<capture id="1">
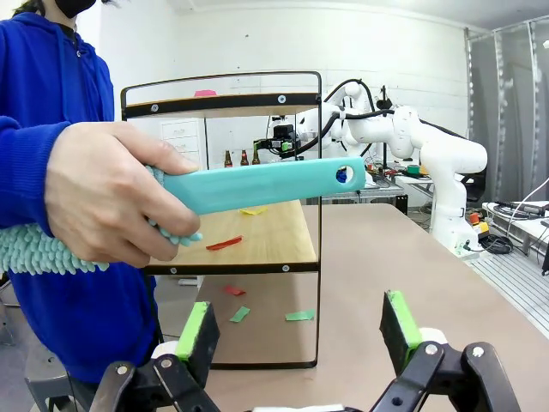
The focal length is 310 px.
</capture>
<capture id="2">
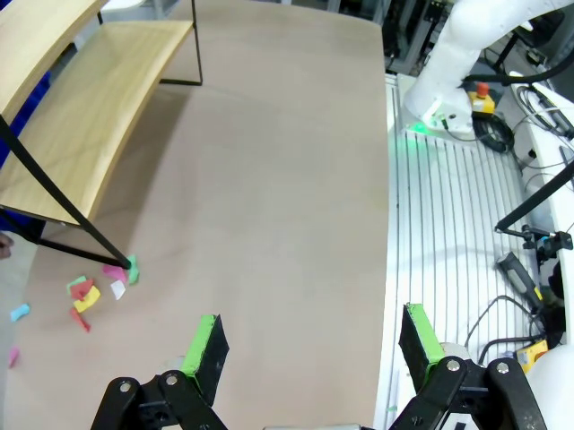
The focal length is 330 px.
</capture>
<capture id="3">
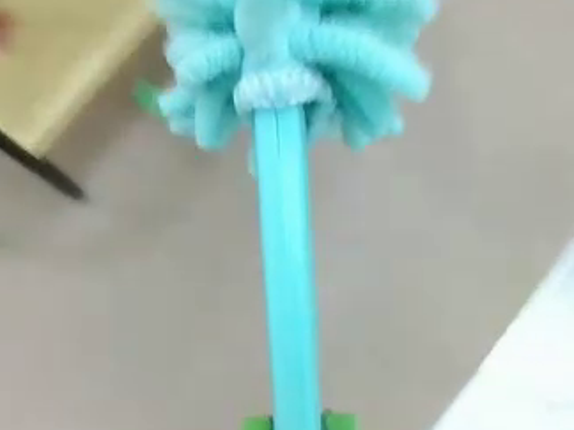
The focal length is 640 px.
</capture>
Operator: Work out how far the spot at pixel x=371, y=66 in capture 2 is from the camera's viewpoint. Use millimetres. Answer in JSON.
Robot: {"answer_mm": 722}
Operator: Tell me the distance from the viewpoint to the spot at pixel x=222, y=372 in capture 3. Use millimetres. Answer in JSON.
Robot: {"answer_mm": 570}
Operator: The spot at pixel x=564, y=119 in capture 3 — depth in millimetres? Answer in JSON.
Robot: {"answer_mm": 633}
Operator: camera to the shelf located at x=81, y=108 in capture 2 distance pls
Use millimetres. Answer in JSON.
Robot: {"answer_mm": 382}
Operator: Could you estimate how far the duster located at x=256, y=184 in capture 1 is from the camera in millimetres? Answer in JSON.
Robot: {"answer_mm": 210}
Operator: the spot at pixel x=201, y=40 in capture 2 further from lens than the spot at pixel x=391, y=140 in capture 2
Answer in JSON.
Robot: {"answer": false}
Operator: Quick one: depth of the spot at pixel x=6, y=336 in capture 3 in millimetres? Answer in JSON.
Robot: {"answer_mm": 563}
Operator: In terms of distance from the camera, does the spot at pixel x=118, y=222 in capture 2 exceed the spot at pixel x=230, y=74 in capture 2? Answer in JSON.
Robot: {"answer": false}
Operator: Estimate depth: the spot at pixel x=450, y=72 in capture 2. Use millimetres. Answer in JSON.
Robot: {"answer_mm": 694}
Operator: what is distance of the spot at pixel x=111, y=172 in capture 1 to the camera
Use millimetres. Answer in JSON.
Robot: {"answer_mm": 165}
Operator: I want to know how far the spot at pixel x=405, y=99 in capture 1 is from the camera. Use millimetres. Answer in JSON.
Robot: {"answer_mm": 3820}
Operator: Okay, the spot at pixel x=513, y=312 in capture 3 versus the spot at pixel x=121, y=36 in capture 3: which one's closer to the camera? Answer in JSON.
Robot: {"answer": "spot at pixel x=121, y=36 in capture 3"}
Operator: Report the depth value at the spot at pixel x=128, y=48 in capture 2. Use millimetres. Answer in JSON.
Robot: {"answer_mm": 443}
